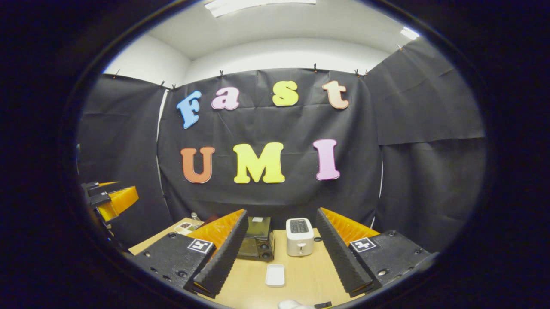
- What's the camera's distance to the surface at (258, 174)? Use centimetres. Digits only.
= 91.8
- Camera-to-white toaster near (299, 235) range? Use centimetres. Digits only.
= 51.1
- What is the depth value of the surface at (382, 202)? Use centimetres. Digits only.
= 77.7
